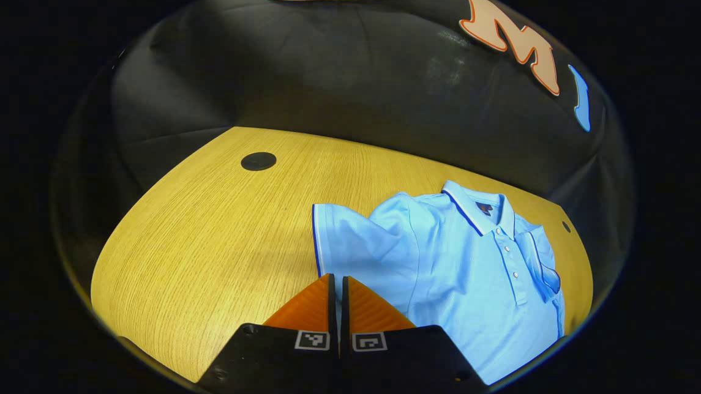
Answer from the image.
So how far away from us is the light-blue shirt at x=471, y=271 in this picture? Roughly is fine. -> 174 millimetres.
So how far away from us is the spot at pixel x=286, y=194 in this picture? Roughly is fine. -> 221 millimetres.
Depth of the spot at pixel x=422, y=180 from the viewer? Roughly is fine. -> 310 millimetres.
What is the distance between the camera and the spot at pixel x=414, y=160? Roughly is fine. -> 358 millimetres.
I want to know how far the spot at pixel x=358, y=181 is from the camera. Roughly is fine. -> 271 millimetres.
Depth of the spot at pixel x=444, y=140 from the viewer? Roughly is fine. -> 337 millimetres.
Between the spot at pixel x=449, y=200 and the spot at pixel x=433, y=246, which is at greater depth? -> The spot at pixel x=449, y=200.
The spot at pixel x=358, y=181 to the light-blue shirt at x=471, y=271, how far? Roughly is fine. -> 197 millimetres.
